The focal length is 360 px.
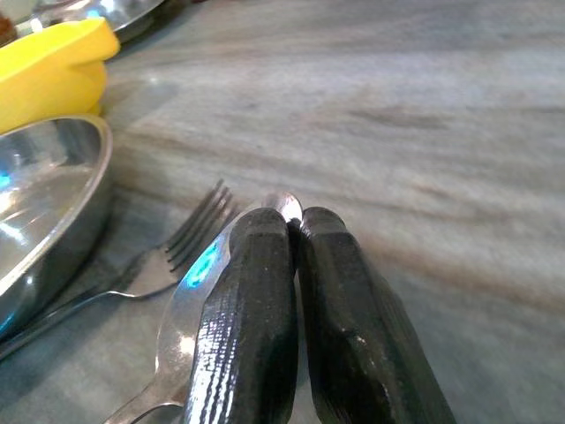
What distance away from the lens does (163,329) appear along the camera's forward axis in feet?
0.391

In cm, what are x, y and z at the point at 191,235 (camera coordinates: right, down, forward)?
(-3.7, 1.2, 14.6)

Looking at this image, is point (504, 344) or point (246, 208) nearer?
point (504, 344)

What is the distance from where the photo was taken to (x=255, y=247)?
0.072 m

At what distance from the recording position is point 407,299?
3.99 inches

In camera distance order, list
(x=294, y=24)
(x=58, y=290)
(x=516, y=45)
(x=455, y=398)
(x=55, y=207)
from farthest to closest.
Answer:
(x=294, y=24), (x=55, y=207), (x=516, y=45), (x=58, y=290), (x=455, y=398)

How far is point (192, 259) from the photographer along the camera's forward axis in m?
0.138

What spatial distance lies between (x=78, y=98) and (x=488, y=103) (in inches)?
9.62

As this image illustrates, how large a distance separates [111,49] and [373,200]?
8.27 inches

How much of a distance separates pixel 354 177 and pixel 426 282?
0.054 m

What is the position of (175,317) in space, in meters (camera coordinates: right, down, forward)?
(-0.036, 0.038, 0.119)

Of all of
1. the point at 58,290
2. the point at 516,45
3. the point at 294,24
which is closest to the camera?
the point at 58,290

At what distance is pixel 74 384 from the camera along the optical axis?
11.6cm

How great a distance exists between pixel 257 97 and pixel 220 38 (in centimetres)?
13.0

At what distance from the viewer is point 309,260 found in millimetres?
76

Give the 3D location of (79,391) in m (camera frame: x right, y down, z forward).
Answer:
(-0.066, 0.061, 0.113)

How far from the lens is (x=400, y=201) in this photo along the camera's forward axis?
0.415 ft

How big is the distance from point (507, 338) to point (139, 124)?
0.765 feet

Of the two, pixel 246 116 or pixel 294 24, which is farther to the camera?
pixel 294 24

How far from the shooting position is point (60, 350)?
128 mm

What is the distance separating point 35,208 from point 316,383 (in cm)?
19.5

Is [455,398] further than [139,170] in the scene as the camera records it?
No

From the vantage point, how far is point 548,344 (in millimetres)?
83
